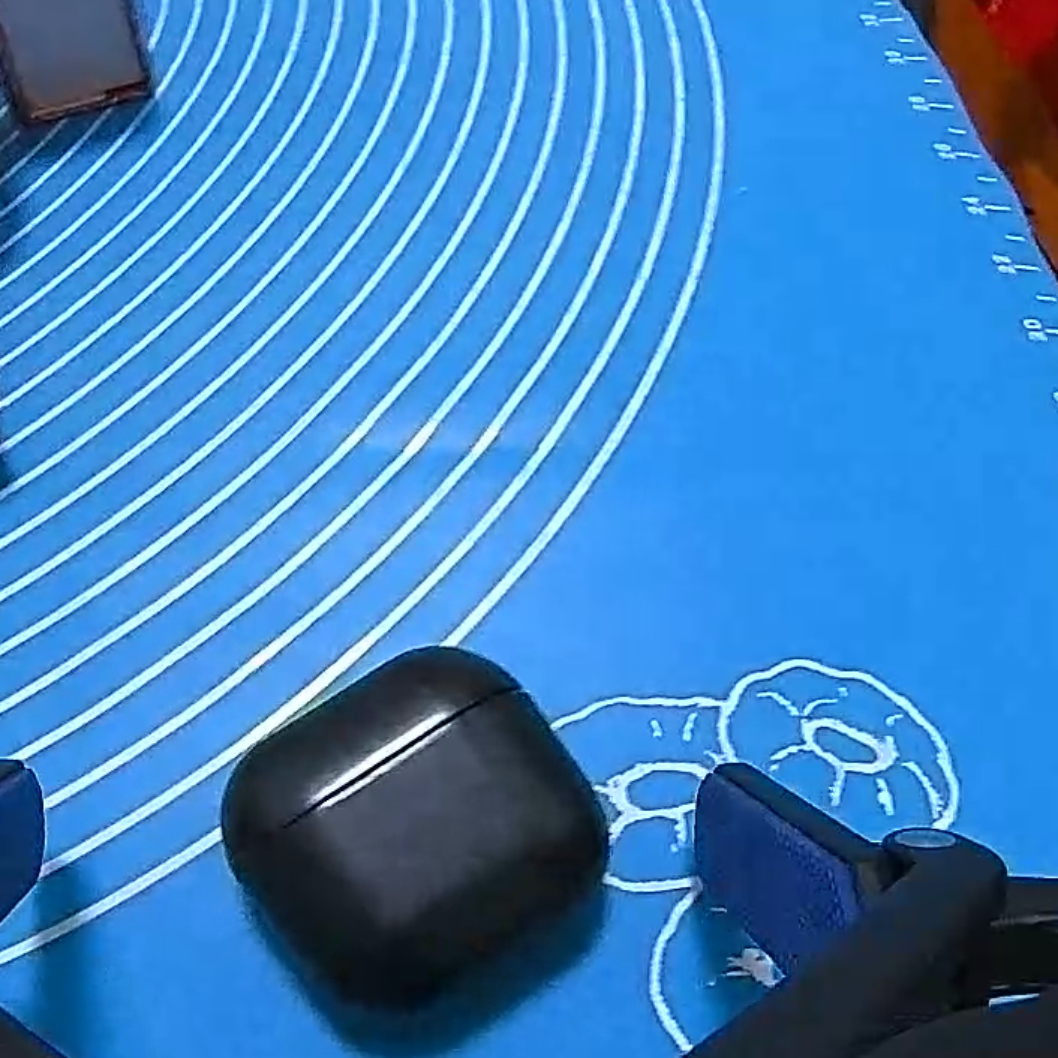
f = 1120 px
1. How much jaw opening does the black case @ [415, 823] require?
0.046 m
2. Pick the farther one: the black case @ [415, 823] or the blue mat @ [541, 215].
The blue mat
